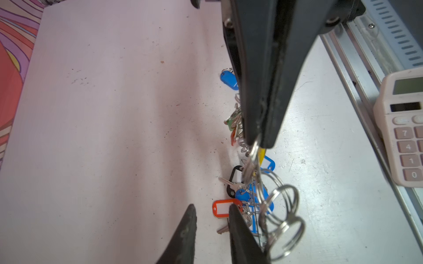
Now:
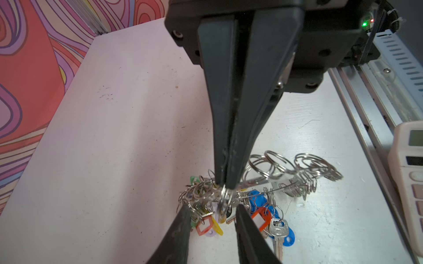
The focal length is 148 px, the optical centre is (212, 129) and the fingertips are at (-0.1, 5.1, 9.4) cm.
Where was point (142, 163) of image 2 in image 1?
[140, 147]
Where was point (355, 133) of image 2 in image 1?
[345, 90]
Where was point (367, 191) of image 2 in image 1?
[356, 140]
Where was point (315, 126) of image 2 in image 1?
[309, 88]
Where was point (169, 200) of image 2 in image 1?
[177, 179]
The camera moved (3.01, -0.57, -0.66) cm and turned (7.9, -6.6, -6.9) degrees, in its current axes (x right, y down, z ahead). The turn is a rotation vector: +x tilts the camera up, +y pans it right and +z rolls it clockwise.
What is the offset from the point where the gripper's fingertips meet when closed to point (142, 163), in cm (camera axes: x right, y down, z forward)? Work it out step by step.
Match in image 1: (140, 147)
Lens distortion: small
Corrected for the turn = (140, 147) rotated by (-7.9, 6.6, 6.9) degrees = (156, 159)
Shift in x = 156 − 142 = 14 px
Pixels from centre = 156 − 212 = -56 px
Depth = (focal length × move right − pixels from centre × move ahead) / shift = (148 × 3.01 − (-56) × (-0.66)) / 14 = (445.48 − 36.96) / 14 = 408.52 / 14 = 29.2 cm
Right of the camera ≈ -13.8 cm
Down from the camera ≈ 6.2 cm
From the fingertips = (right, down, depth) − fingertips = (-13.8, 6.2, 29.2) − (-0.1, 5.1, 9.4) = (-13.7, 1.1, 19.8) cm
If I closed now, would that point be between the fingertips? no
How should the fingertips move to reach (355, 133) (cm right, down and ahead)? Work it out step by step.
Match in image 1: (345, 90)
Lens distortion: small
Corrected for the turn = (345, 90) rotated by (-7.9, 6.6, 6.9) degrees = (379, 127)
Shift in x = 379 − 355 = 24 px
Pixels from centre = 379 − 212 = 167 px
Depth = (focal length × move right − pixels from centre × move ahead) / shift = (148 × 3.01 − 167 × (-0.66)) / 24 = (445.48 − (-110.22)) / 24 = 555.7 / 24 = 23.2 cm
Right of the camera = (x − centre x) × depth / focal length = (355 − 212) × 23.2 / 148 = 22.4 cm
Down from the camera = (y − centre y) × depth / focal length = (133 − 129) × 23.2 / 148 = 0.6 cm
From the fingertips = (right, down, depth) − fingertips = (22.4, 0.6, 23.2) − (-0.1, 5.1, 9.4) = (22.5, -4.5, 13.8) cm
If I closed now, would that point be between the fingertips? no
